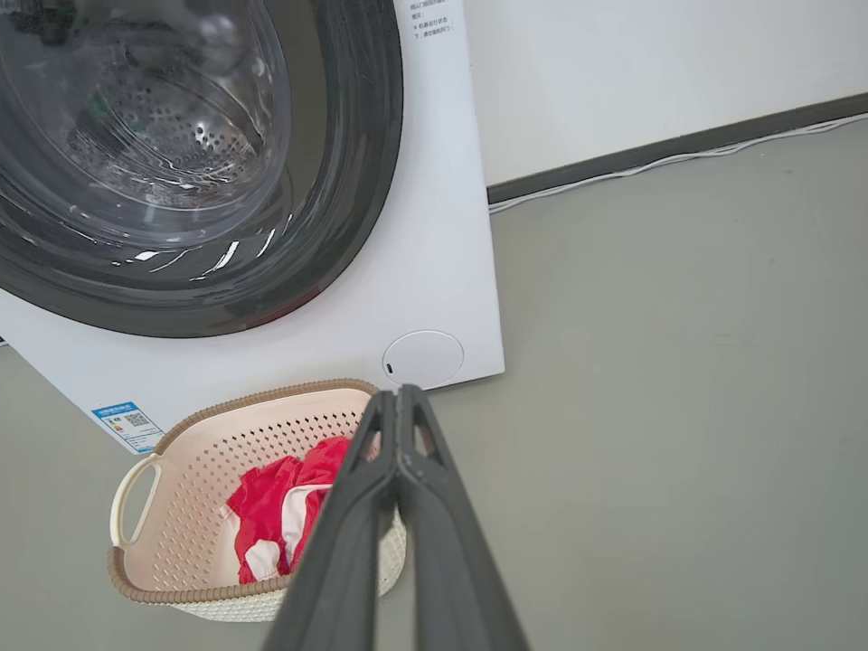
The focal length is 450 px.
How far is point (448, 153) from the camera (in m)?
0.45
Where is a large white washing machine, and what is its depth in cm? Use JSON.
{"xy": [175, 173], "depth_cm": 47.7}
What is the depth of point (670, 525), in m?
0.47
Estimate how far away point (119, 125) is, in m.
0.45
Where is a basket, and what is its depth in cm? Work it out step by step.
Pixel: (175, 563)
Edges: (172, 606), (269, 391)
Apparent span = √((269 - 172)² + (606 - 391)²) = 236 px
Physical span ≈ 25.7 cm
Depth = focal length · physical span / apparent span = 450 · 25.7 / 236 = 49.0 cm
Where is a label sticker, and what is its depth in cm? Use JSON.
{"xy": [119, 417], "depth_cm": 69.7}
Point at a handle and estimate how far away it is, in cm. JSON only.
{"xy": [151, 459], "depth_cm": 55.5}
